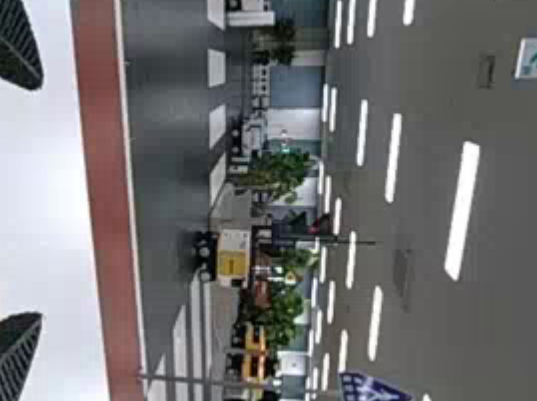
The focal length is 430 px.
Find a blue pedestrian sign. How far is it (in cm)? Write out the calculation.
Location: (376, 400)
Edges: (342, 398), (412, 398)
Size in the image = 412 - 342 = 70 px
Real size ≈ 49.6 cm
Depth = focal length × real size / size in the image = 430 × 49.6 / 70 = 304.7 cm
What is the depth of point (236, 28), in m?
9.731
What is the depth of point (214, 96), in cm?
701.6
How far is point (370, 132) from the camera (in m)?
7.758
